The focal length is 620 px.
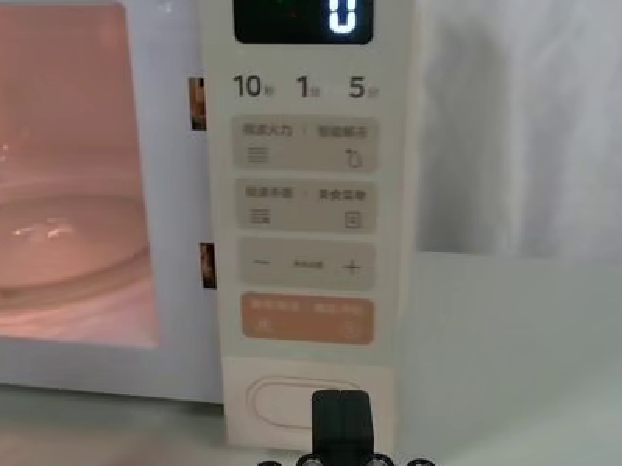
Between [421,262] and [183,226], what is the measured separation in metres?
0.299

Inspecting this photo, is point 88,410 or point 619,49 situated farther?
point 619,49

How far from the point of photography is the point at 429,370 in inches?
15.37

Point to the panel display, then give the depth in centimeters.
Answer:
(342,10), 22.3 centimeters

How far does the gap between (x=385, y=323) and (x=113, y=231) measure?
0.861 feet

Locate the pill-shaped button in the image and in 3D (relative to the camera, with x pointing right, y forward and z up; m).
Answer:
(298, 402), at (-0.006, 0.297, -0.080)

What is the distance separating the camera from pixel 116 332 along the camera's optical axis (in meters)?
0.342

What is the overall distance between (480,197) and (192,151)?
0.426m

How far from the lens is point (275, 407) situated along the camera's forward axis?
300 mm

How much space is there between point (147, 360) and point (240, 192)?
4.88 inches

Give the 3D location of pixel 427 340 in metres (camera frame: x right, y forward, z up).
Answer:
(0.079, 0.421, -0.072)

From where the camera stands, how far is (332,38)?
227 mm

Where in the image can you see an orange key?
[311,318]

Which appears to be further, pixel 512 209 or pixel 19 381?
pixel 512 209

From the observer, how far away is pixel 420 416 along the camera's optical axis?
1.153 feet

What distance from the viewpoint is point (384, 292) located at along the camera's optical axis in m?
0.268

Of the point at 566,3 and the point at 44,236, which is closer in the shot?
the point at 44,236

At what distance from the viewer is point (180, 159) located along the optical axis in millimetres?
258

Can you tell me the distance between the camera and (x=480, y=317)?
1.474 feet

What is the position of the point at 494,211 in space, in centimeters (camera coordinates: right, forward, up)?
(18.6, 62.3, 2.3)
